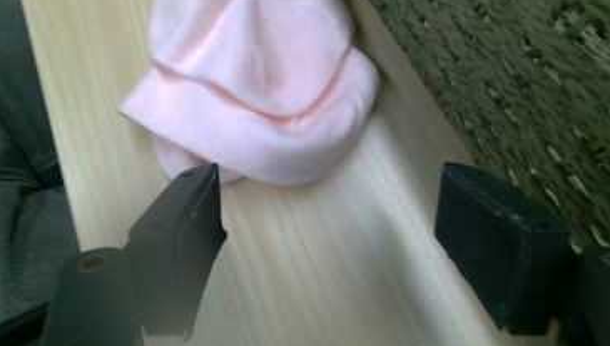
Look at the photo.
pink sock (x, y) = [258, 74]
3D dist the point at [288, 184] to the point at [273, 236] = 2.2cm
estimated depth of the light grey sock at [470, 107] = No light grey sock visible
